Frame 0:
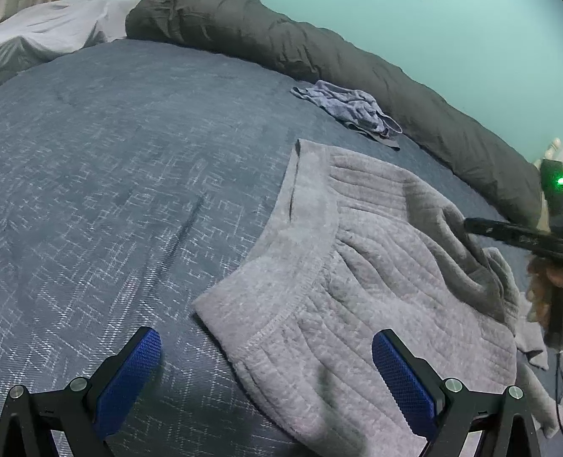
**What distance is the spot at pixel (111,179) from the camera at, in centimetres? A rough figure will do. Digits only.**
20

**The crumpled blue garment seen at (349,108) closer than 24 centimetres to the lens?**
No.

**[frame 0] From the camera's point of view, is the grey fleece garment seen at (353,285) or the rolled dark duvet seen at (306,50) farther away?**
rolled dark duvet

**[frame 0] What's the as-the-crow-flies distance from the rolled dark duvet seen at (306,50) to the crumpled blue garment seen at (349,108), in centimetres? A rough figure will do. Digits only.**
26

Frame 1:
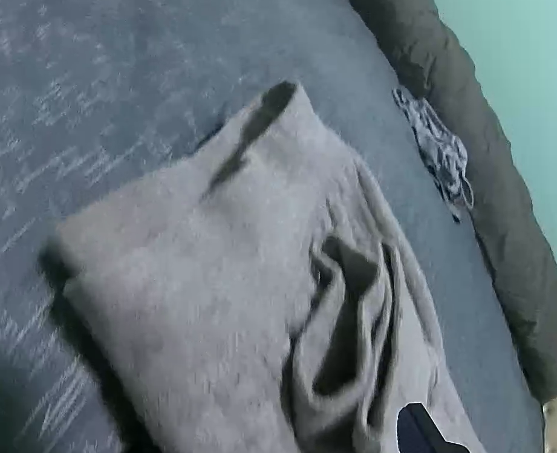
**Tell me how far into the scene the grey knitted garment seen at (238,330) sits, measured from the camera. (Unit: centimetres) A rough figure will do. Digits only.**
11

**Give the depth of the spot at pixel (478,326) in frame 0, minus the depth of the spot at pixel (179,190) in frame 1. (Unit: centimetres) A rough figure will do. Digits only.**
11

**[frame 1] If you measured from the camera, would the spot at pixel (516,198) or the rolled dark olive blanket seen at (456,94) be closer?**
rolled dark olive blanket seen at (456,94)

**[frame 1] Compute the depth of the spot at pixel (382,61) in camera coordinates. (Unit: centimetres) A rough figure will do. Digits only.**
69

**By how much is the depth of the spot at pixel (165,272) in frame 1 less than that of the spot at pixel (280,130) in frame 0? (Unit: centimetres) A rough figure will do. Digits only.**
30

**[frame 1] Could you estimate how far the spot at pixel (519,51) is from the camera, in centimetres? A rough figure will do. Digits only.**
86

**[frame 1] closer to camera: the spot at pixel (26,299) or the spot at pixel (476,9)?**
spot at pixel (26,299)

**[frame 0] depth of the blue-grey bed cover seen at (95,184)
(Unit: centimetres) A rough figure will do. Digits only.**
19

